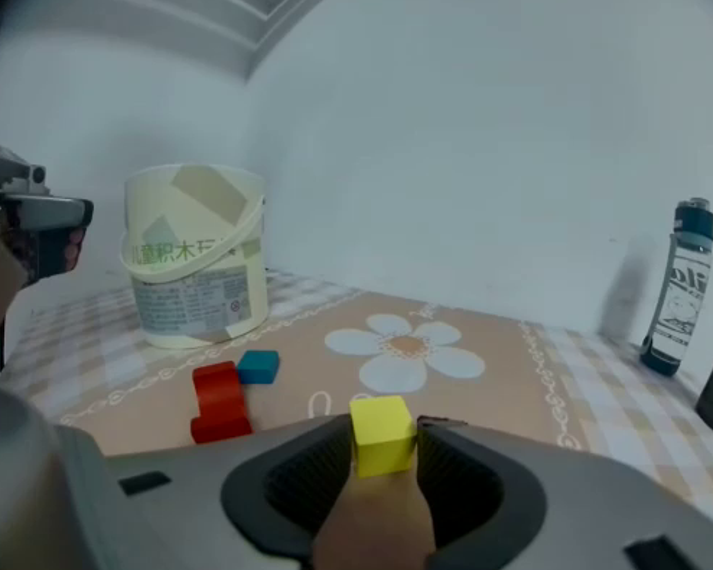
Where in the image can you see the yellow block?
(383, 436)
closer to camera: the cream bucket or the spot at (362, 423)?
The spot at (362, 423).
Point to the floral tablecloth, then give the depth in metres.
(526, 364), 0.19 m
Which sits further from the lens, the red block or the spot at (479, 308)?
The spot at (479, 308).
